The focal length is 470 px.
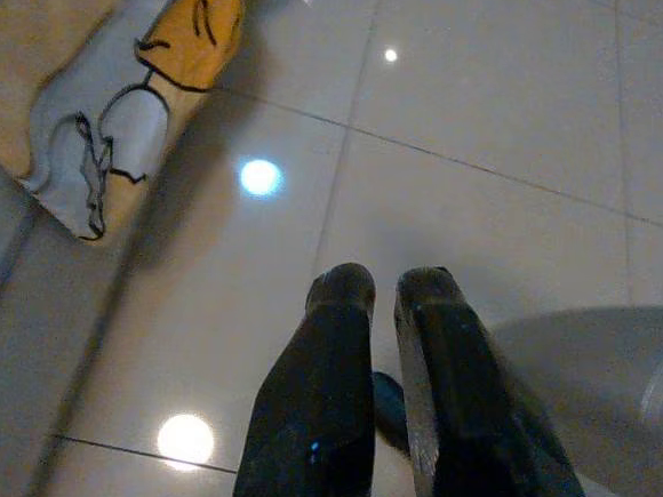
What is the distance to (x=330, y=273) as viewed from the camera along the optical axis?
0.10m

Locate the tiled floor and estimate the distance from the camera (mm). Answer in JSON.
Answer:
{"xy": [489, 109], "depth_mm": 891}

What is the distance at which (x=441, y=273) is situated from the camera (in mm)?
97

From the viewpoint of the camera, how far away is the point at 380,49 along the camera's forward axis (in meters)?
0.89

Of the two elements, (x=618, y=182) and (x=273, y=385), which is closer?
(x=273, y=385)

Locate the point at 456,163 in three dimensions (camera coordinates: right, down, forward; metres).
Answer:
(0.231, -0.155, 0.851)

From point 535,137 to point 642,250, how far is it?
0.29 metres

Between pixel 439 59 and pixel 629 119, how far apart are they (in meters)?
0.42

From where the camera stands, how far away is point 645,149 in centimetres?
93.6

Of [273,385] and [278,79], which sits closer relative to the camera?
[273,385]

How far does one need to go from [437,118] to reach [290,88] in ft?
0.91

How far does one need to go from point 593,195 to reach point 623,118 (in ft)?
0.69

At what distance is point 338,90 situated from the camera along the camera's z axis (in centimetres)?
85.7

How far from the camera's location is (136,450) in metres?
0.62

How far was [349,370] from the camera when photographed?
0.07 m

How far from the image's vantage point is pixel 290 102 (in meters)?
0.84

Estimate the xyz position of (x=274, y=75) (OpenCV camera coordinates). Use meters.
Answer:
(-0.102, -0.312, 0.845)
